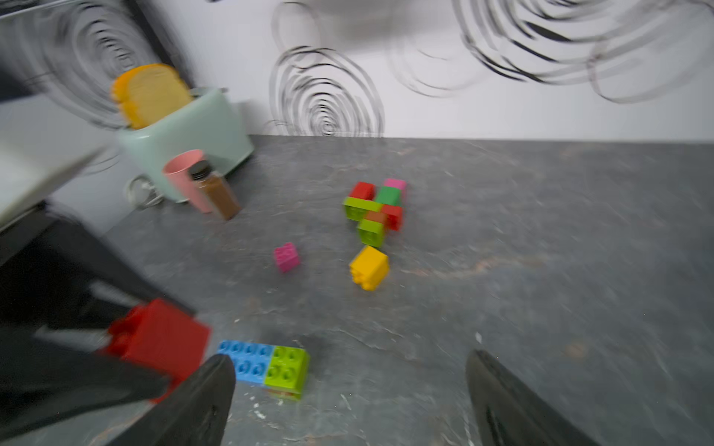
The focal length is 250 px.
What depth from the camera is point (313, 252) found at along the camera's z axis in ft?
1.312

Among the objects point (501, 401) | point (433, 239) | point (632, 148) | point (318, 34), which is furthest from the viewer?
point (318, 34)

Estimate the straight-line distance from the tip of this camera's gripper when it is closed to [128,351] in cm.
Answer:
10.8

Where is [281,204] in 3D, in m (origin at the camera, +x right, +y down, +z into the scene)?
(-0.137, -0.033, 0.502)

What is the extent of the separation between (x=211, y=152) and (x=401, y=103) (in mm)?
433

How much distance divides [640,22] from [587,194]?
8.58 inches

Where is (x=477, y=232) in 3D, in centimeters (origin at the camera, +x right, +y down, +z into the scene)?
(18.3, 1.4, 35.8)

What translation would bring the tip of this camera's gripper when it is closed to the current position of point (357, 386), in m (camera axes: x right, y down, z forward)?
(0.007, 0.110, 0.166)

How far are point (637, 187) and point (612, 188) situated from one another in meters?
0.028

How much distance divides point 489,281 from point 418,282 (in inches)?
3.31

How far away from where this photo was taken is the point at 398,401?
0.246m

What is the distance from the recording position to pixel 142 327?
4.98 inches

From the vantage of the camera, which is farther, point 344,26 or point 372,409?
point 344,26

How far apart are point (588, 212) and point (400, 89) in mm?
376

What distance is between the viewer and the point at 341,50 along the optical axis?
0.520 m

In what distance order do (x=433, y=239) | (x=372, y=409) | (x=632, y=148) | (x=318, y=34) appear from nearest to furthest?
(x=372, y=409) < (x=433, y=239) < (x=632, y=148) < (x=318, y=34)

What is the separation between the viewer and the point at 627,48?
0.352 m

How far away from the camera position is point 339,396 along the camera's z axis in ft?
0.851

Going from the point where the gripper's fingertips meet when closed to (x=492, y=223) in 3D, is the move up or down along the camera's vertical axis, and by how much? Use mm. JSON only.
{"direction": "up", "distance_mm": 49}

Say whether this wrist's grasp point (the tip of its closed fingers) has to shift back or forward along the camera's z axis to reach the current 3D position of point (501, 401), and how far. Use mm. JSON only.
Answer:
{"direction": "back", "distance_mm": 21}

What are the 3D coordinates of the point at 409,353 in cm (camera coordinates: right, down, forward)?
(6.5, 13.3, 27.2)

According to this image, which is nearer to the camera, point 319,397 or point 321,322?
point 319,397

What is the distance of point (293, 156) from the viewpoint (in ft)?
2.046

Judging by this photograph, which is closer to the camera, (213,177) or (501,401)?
(501,401)

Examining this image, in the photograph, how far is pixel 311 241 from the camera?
0.416m

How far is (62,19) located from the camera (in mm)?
525

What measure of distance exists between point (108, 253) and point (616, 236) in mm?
496
